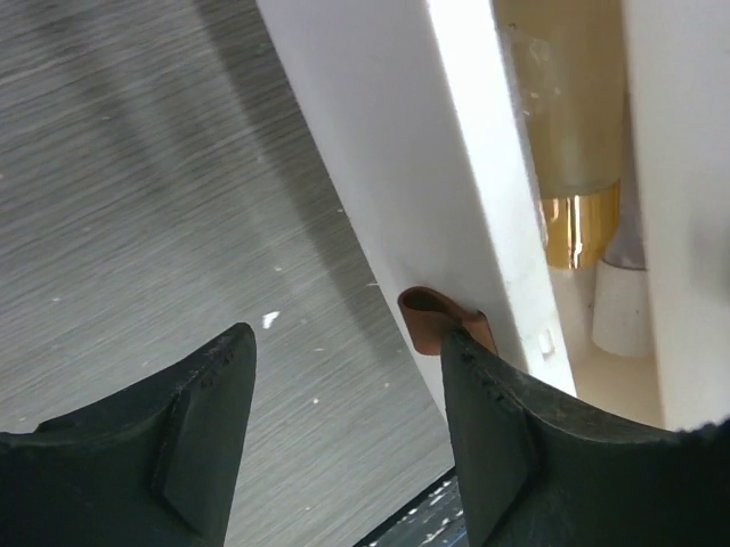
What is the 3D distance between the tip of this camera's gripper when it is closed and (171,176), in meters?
0.116

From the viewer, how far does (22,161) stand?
0.181 meters

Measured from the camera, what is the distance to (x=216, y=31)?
20.2 cm

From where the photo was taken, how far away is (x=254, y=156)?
0.741ft

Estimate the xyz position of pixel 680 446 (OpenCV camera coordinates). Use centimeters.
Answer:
(2.8, 1.5, 4.3)

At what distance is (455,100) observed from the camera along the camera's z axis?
0.300ft

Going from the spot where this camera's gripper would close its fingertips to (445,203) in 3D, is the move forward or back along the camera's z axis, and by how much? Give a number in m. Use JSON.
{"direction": "back", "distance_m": 0.038}

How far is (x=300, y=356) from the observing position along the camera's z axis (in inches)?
10.68

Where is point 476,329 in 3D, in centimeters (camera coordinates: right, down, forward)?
(2.9, 1.5, 12.7)

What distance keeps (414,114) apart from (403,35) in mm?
16

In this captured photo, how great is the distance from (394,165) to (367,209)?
0.082 ft

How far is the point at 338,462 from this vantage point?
31.0 cm

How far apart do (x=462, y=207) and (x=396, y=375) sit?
0.720 feet

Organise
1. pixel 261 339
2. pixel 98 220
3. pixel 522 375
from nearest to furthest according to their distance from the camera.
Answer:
pixel 522 375 → pixel 98 220 → pixel 261 339

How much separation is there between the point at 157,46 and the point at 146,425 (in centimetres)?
17.2

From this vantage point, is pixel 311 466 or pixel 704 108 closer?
pixel 704 108

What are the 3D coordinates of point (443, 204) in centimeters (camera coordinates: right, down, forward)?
(1.8, -1.6, 11.2)

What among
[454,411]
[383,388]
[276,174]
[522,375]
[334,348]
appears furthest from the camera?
[383,388]

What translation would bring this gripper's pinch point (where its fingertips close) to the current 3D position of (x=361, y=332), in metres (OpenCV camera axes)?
(0.003, 0.015, 0.139)

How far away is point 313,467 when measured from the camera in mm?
300

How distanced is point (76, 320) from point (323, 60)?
162mm

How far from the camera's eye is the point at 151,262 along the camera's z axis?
0.708 feet

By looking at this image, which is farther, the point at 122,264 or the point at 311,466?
the point at 311,466

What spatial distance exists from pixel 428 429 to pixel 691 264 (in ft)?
0.807

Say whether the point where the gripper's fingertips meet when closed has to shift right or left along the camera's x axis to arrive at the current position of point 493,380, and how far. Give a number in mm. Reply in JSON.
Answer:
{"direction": "right", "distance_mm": 31}

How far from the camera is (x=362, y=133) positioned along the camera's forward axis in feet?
0.399
